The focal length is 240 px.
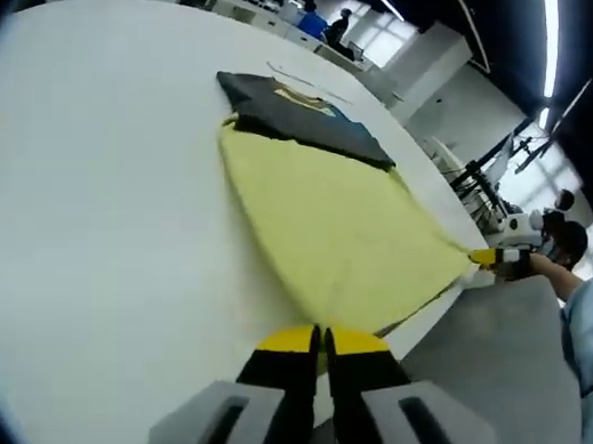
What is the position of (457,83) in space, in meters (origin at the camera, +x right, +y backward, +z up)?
(3.268, -3.576, 2.947)

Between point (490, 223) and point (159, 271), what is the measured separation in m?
2.519

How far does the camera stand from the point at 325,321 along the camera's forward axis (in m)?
0.166

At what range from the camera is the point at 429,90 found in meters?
3.489

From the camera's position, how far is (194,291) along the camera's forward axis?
0.140 metres

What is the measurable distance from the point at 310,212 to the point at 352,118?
1.345 ft

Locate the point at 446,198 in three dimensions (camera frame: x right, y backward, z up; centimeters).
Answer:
(44.8, -62.3, 7.5)

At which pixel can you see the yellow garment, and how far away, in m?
(337,232), 0.231 m

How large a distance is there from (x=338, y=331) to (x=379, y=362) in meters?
0.033

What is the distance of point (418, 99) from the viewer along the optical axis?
3640 mm

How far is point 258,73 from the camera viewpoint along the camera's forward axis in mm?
414

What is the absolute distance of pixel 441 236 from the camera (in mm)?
365

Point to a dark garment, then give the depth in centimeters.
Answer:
(309, 115), 36.0 centimeters

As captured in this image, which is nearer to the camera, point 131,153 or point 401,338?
point 131,153

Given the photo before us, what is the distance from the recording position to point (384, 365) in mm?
75

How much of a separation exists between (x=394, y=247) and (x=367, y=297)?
94 millimetres

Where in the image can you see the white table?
(91,242)

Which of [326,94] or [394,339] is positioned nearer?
[394,339]

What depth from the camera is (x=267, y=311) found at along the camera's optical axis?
157mm
